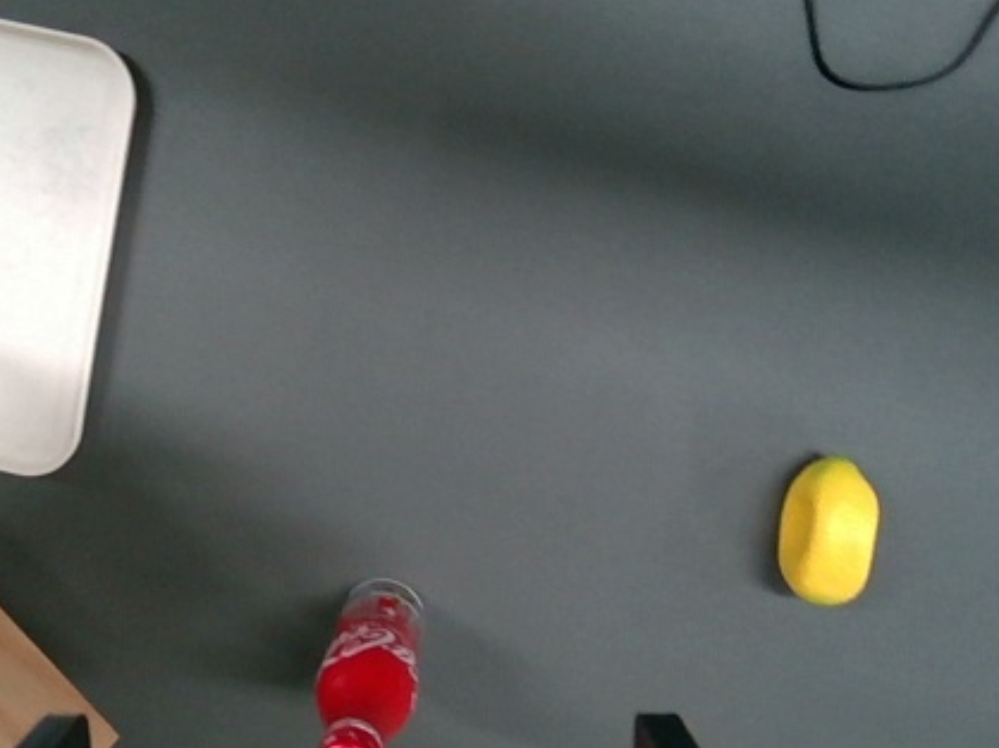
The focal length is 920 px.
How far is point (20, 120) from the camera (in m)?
0.558
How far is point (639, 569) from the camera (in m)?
0.578
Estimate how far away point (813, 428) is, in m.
0.560
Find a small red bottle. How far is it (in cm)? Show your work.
Position in the image: (369, 679)
Edges: (316, 685), (416, 691)
Apparent size = sqrt((416 - 316)^2 + (691 - 685)^2) = 100 px
Physical size: about 5.2 cm
Distance from the camera = focal length * physical size / apparent size = 920 * 5.2 / 100 = 47.8 cm
